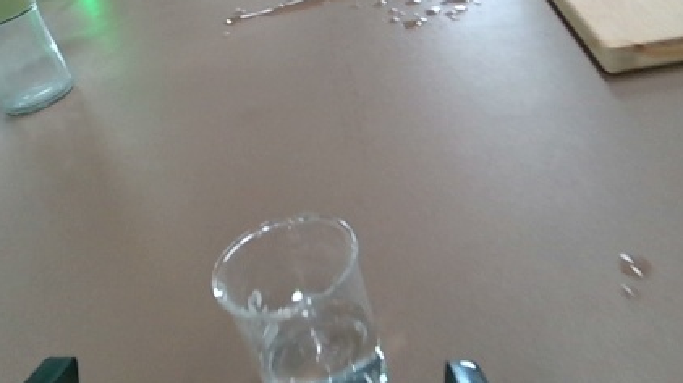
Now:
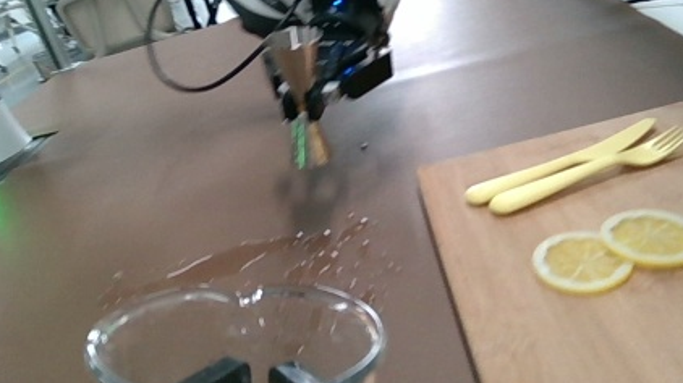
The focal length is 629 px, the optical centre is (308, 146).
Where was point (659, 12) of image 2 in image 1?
out of view
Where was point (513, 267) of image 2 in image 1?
out of view
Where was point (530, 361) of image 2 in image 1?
out of view
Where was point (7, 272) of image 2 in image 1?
[132, 19]
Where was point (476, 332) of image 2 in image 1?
out of view
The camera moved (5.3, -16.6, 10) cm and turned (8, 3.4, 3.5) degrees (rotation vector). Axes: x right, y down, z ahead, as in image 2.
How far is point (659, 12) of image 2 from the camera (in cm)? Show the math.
Match in image 1: out of view, so can't triangulate
Depth by eye ≈ 80.6 cm
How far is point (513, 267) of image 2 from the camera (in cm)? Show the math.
Match in image 1: out of view, so can't triangulate
Depth by eye ≈ 40.2 cm
